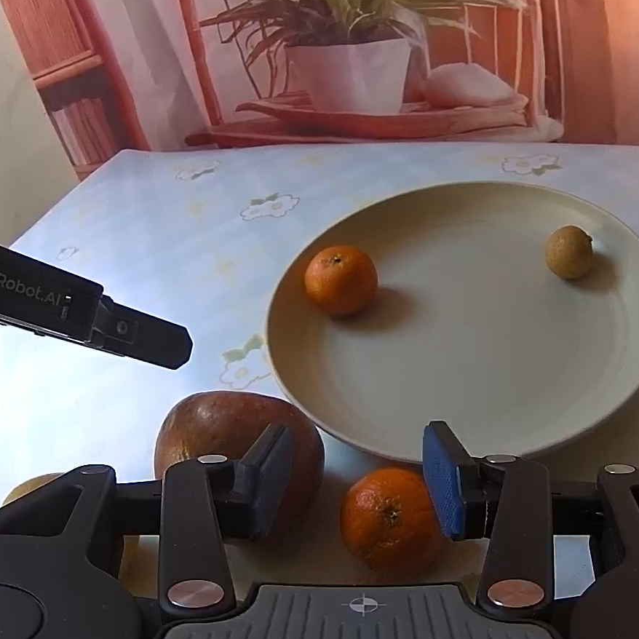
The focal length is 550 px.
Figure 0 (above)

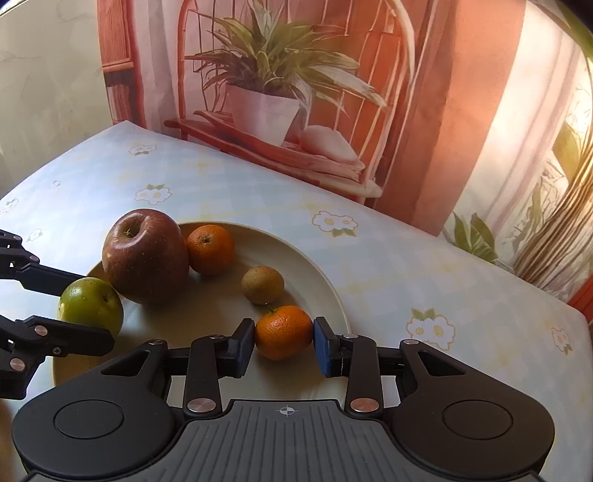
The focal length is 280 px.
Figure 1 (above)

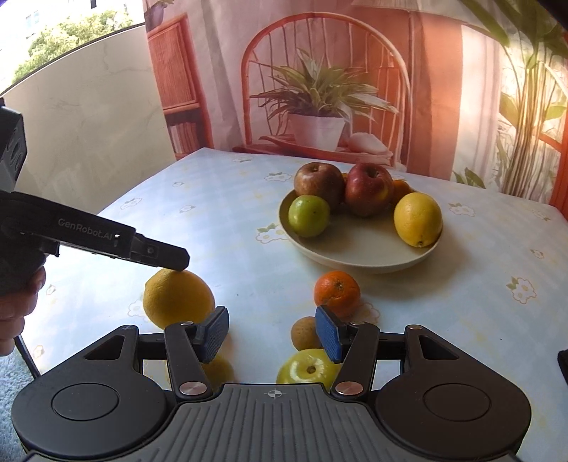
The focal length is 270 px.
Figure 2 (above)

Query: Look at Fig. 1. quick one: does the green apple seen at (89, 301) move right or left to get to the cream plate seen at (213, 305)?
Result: right
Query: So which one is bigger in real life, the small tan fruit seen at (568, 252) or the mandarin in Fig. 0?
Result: the mandarin
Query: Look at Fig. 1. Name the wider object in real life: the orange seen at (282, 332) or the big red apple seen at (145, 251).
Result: the big red apple
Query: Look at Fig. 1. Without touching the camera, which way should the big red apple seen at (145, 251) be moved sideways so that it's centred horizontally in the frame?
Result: right
